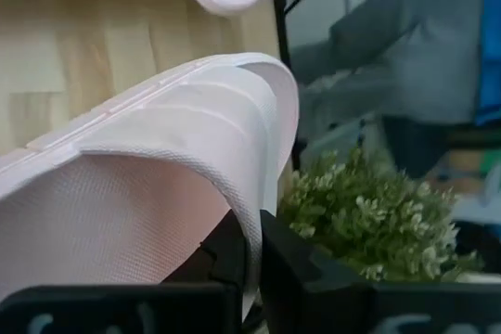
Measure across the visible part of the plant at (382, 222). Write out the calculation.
Physical size ≈ 15.6 cm
Edges: (294, 181), (479, 268)
Size in the image = sqrt((479 - 294)^2 + (268 - 181)^2) = 204 px
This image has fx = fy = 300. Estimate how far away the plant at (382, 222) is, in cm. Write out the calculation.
Depth = focal length * physical size / size in the image = 300 * 15.6 / 204 = 22.9 cm
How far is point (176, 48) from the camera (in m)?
0.315
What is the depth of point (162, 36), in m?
0.305
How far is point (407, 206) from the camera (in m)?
0.226
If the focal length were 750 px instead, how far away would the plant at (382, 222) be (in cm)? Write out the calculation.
Depth = focal length * physical size / size in the image = 750 * 15.6 / 204 = 57.4 cm
